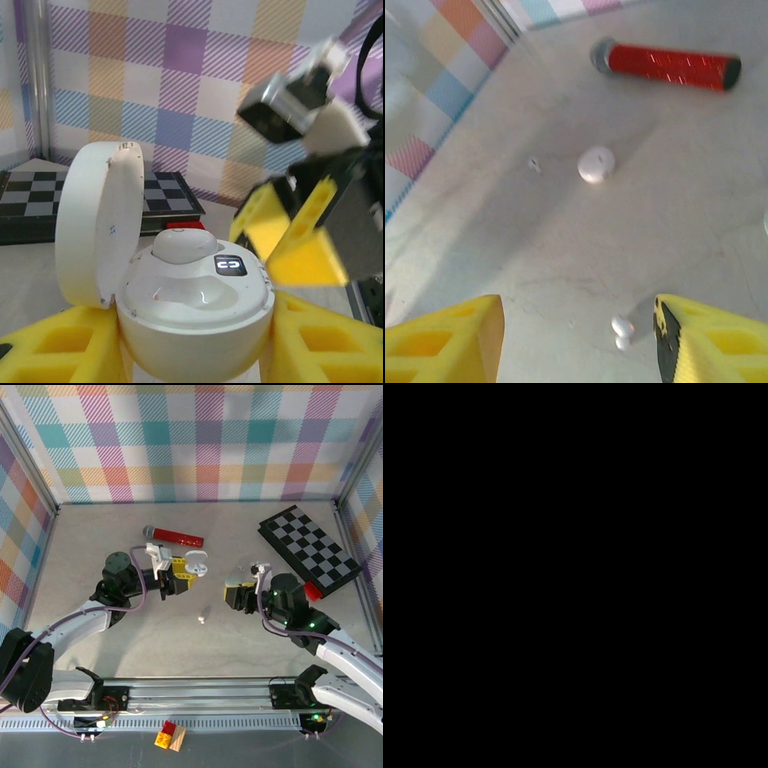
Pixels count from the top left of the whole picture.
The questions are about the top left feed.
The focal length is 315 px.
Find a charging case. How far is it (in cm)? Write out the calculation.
Position in the image: (194, 303)
Endpoints: (64, 185), (251, 364)
Size in the image = sqrt((251 - 64)^2 + (364 - 185)^2) = 259 px
True size ≈ 5.5 cm
Distance from the camera = focal length * true size / size in the image = 315 * 5.5 / 259 = 6.7 cm
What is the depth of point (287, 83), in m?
0.19
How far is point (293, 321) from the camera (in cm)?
6.8
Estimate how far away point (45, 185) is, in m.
0.57
